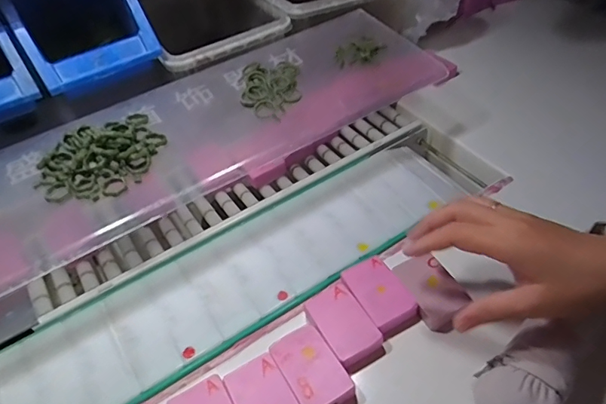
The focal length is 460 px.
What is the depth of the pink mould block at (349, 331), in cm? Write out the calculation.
Opposite edges: (321, 292), (370, 362)
Real size ≈ 7.7 cm
Size in the image = √((370 − 321)² + (362 − 292)²) = 85 px
Depth = focal length × real size / size in the image = 460 × 7.7 / 85 = 41.7 cm
